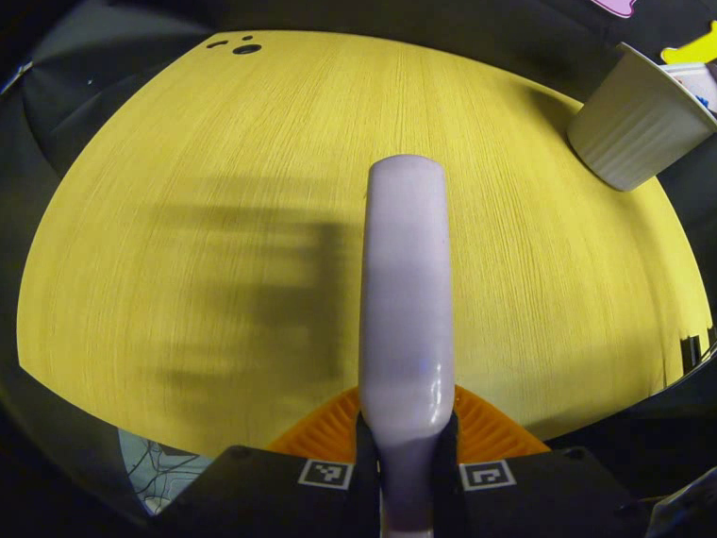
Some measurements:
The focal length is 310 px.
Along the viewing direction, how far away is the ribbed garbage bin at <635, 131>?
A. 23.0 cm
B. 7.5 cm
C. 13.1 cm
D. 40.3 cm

A

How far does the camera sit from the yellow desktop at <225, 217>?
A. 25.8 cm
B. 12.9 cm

A

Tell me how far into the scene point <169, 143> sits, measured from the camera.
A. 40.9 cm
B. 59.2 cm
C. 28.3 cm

C

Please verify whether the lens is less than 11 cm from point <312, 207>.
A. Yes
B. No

B

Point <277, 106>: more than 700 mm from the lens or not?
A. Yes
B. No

B

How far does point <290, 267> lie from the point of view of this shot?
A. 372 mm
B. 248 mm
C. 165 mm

B

